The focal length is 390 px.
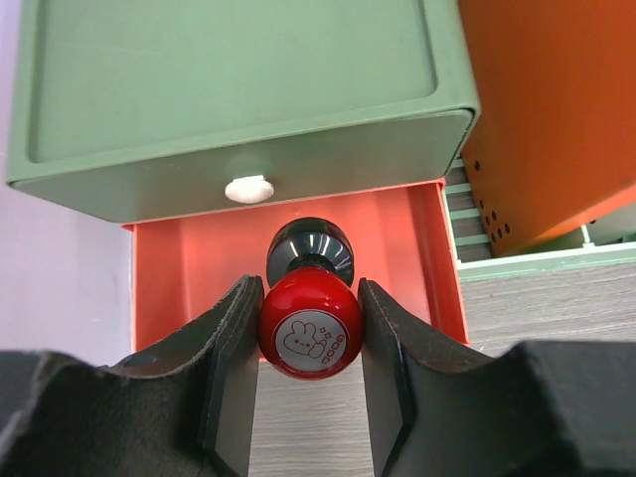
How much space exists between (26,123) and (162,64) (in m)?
0.061

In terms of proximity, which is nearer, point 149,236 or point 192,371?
point 192,371

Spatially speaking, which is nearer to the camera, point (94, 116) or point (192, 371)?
point (192, 371)

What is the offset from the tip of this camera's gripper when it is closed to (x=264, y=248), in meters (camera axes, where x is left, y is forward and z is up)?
(0.036, 0.133, 0.012)

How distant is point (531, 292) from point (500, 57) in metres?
0.185

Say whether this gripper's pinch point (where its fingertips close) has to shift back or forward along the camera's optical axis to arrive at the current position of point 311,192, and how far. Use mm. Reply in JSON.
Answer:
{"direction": "forward", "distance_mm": 50}

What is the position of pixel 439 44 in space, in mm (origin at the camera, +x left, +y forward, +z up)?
(-42, 135, 69)

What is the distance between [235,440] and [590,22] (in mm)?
209

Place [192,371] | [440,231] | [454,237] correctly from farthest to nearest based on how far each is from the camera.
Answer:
1. [454,237]
2. [440,231]
3. [192,371]

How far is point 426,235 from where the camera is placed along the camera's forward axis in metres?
0.260

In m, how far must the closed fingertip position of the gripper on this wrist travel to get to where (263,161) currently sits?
0.055

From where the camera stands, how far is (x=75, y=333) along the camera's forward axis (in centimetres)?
33.8

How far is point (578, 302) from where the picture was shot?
0.311m

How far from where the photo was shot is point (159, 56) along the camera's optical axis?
6.24 inches

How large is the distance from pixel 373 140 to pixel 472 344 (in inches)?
9.17

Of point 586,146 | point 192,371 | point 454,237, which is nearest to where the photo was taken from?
point 192,371

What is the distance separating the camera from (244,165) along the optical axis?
160mm

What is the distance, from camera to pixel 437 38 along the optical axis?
13.6cm

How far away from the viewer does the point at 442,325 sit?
0.242m

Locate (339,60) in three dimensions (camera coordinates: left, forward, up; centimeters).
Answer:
(-0.8, 14.3, 6.7)

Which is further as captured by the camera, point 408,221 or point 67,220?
point 67,220

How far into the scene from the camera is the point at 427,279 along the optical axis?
0.848 feet

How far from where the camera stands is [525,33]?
21.5cm

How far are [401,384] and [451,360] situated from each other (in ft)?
0.034

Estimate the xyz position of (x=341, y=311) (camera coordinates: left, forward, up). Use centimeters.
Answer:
(-0.7, 11.9, -2.2)

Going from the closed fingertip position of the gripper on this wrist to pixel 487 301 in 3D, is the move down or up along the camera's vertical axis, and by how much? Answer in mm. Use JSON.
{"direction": "down", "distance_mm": 32}

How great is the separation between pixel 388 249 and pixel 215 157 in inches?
5.92
